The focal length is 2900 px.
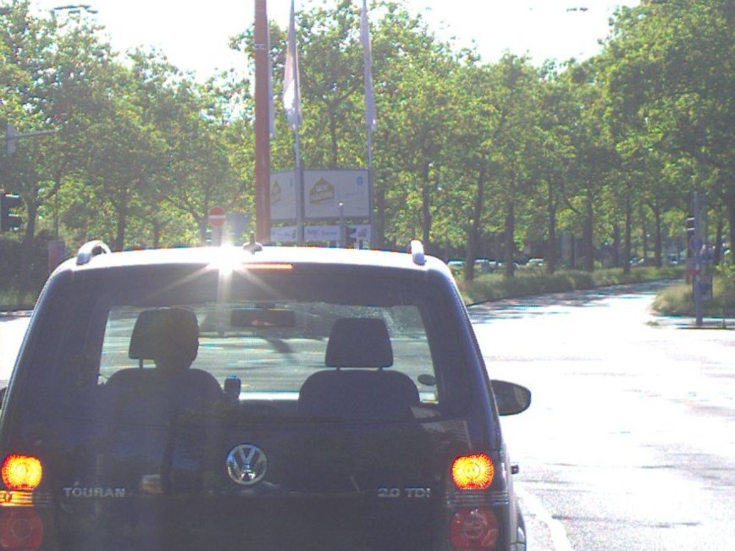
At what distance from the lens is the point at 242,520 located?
852cm

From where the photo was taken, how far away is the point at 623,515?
62.1ft

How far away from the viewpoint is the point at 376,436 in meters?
8.51

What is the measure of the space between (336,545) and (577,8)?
33.2 meters

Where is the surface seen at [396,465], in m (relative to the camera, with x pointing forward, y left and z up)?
(8.56, -0.09, -0.56)

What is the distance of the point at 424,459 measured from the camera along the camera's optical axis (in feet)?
27.9

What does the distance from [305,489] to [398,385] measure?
1.43 feet

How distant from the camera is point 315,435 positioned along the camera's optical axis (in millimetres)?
8492

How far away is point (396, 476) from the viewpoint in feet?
27.8

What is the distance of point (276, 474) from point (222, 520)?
0.21 m

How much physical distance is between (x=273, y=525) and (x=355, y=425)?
399mm

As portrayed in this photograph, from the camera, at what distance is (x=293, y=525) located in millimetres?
8585

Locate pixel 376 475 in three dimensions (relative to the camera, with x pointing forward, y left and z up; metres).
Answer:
(8.47, -0.03, -0.58)

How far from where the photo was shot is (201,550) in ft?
27.9

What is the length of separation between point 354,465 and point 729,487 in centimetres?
1335

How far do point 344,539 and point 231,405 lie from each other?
1868mm

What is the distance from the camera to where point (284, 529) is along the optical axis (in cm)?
851

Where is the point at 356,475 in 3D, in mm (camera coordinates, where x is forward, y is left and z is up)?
(8478, 33, -580)
